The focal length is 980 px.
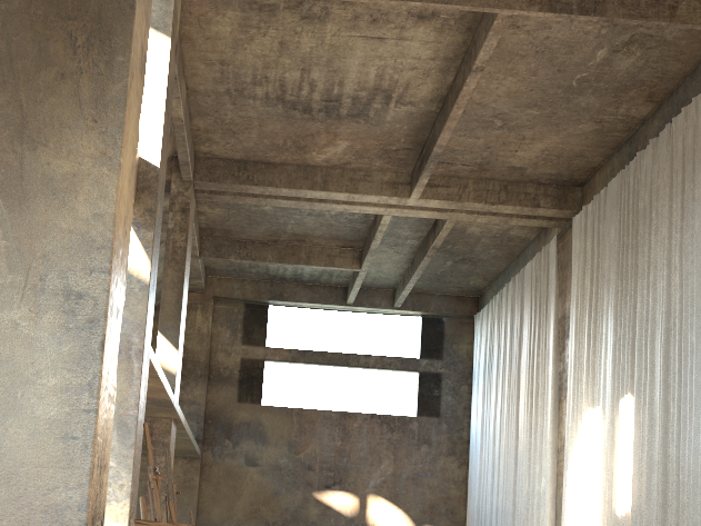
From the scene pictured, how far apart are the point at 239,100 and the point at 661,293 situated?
26.3 feet

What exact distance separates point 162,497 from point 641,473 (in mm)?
8949

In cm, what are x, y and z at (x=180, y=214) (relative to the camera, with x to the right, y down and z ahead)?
(-352, -100, 2039)

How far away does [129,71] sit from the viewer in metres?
5.83

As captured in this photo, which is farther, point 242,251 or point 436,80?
point 242,251

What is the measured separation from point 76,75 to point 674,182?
12507 mm

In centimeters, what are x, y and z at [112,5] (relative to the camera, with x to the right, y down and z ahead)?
(-140, -149, 593)

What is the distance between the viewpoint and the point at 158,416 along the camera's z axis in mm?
19044

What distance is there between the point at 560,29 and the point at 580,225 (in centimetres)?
603

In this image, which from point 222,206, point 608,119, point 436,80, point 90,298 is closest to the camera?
point 90,298

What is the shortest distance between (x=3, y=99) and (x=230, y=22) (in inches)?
408

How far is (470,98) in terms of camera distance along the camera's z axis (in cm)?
1783

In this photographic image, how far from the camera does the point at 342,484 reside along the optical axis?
93.4 feet

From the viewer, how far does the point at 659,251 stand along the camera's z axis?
16.5m

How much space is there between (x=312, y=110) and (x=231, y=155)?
279 centimetres

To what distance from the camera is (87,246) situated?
551 cm

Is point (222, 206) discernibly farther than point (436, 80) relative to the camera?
Yes

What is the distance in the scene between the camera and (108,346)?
216 inches

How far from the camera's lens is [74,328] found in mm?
5367

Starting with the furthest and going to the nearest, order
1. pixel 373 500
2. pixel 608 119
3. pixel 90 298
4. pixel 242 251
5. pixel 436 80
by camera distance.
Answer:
pixel 373 500, pixel 242 251, pixel 608 119, pixel 436 80, pixel 90 298

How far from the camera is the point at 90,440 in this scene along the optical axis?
520 cm

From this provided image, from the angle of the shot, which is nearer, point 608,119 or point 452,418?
point 608,119

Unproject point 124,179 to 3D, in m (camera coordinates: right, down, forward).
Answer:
(-1.33, -0.49, 5.83)
